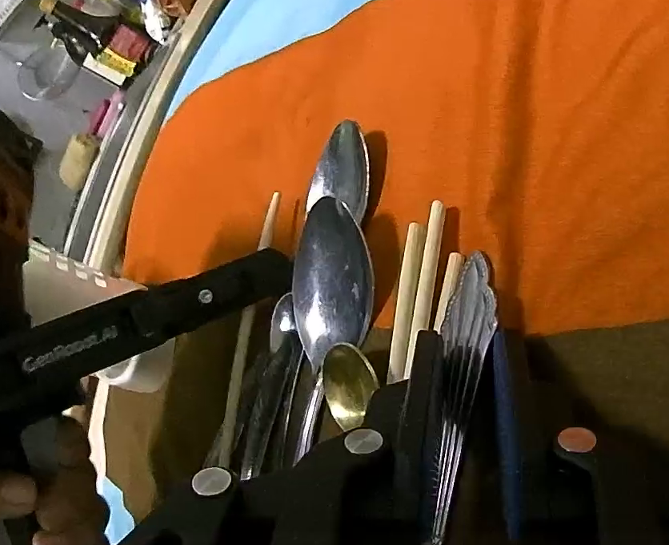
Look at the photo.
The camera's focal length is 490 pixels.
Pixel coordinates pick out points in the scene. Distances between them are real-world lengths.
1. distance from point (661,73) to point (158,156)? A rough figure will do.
Roughly 16 in.
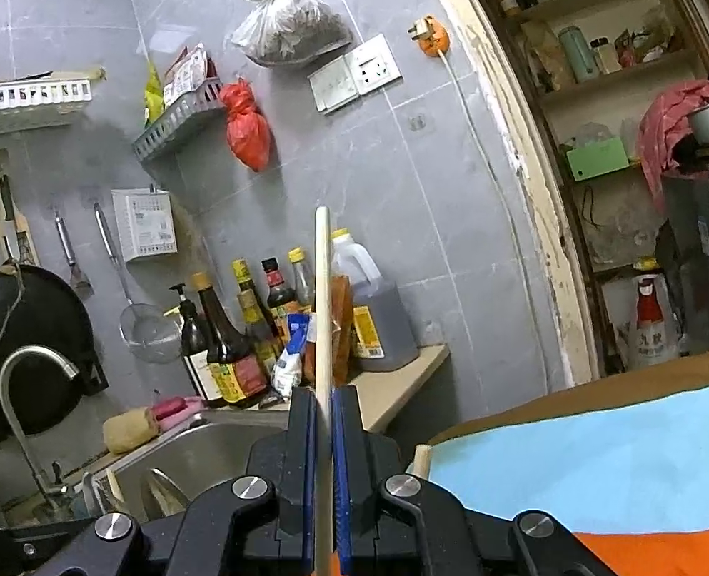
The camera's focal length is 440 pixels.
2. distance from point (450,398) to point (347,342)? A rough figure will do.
Roughly 9 in.
